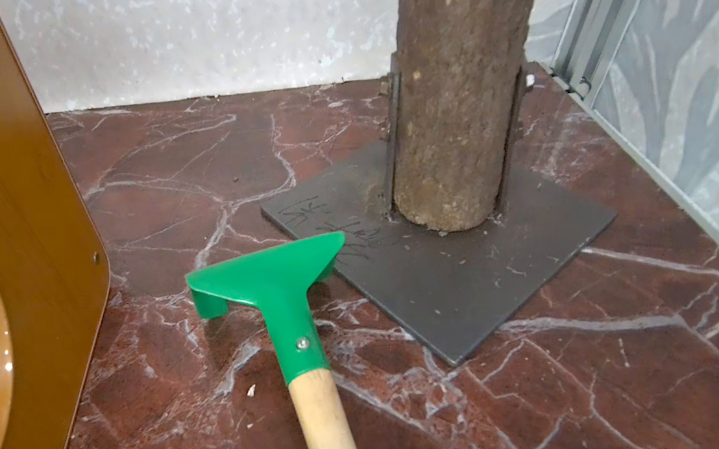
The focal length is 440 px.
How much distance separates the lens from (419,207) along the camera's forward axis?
25.1 centimetres

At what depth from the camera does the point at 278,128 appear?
1.143 feet

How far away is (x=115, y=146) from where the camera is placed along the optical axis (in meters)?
0.324

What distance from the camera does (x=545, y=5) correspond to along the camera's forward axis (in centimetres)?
44.7

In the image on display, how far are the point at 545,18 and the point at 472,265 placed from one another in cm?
29.4

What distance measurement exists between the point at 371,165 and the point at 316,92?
0.113m

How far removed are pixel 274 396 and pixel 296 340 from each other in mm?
37

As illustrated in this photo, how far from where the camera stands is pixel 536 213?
0.281m

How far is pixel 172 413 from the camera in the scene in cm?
17.2

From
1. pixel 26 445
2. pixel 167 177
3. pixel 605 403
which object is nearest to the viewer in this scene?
pixel 26 445

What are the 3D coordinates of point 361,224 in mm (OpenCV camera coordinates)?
(-2, 1, 266)

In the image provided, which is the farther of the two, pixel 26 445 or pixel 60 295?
pixel 60 295

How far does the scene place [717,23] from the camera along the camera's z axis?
0.369 metres

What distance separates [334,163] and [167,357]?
0.572 ft

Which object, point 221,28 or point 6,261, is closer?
point 6,261

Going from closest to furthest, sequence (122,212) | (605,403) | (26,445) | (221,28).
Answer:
1. (26,445)
2. (605,403)
3. (122,212)
4. (221,28)

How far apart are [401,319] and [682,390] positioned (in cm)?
11.5

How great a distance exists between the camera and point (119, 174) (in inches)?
11.74

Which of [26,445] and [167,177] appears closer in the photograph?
[26,445]

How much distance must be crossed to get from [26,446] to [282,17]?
1.217 ft

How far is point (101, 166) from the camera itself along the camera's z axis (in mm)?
304

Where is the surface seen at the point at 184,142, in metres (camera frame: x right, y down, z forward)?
(-0.137, -0.060, 0.331)

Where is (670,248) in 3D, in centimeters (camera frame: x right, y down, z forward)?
(15.9, 1.5, 27.1)
